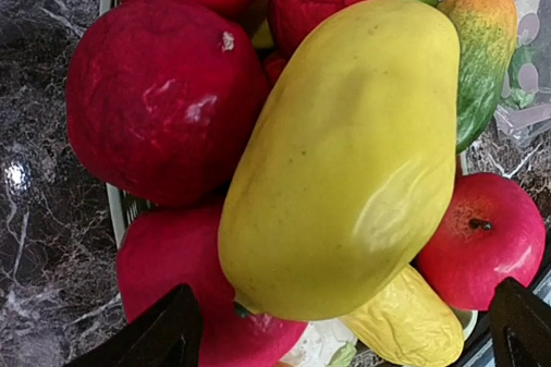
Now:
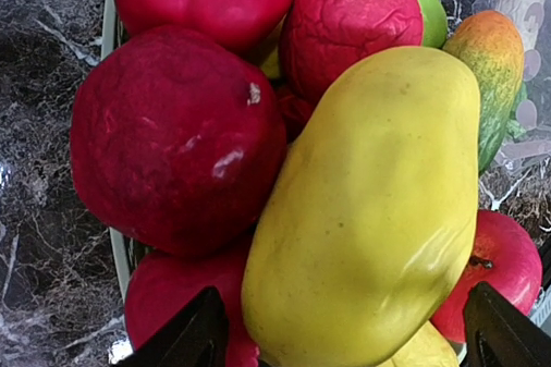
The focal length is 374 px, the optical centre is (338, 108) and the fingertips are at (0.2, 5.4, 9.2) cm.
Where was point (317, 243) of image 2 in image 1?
[281, 172]
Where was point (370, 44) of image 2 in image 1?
out of view
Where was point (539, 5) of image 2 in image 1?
out of view
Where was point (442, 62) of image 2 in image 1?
[414, 8]
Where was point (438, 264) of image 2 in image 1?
[409, 200]
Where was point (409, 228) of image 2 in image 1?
[374, 156]
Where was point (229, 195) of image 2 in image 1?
[205, 136]
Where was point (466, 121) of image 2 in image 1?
[440, 63]
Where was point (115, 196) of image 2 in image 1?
[100, 140]
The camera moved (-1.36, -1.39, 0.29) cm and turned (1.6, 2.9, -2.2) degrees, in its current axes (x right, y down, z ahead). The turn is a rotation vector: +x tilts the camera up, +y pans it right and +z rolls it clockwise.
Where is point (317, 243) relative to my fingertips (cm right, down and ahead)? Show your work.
In image 1: (281, 172)
Lens distortion: too large to triangulate
Estimated depth ≈ 8.2 cm
Right of the camera = (x - centre x) × depth / focal length = (317 - 338) × 8.2 / 374 = -0.5 cm
Down from the camera = (y - centre y) × depth / focal length = (243 - 108) × 8.2 / 374 = 3.0 cm
Offset = (right, down, depth) - fingertips = (-0.5, 3.0, 8.2) - (0.2, 5.4, 9.2) = (-0.7, -2.4, -1.0) cm
Would the fingertips close on that exact spot? no
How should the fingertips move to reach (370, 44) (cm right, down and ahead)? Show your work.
In image 1: out of view, so can't triangulate
Estimated depth ≈ 14.0 cm
Right of the camera = (x - centre x) × depth / focal length = (370 - 338) × 14.0 / 374 = 1.2 cm
Down from the camera = (y - centre y) × depth / focal length = (44 - 108) × 14.0 / 374 = -2.4 cm
Offset = (right, down, depth) - fingertips = (1.2, -2.4, 14.0) - (0.2, 5.4, 9.2) = (1.0, -7.8, 4.8) cm
Would the fingertips close on that exact spot? no
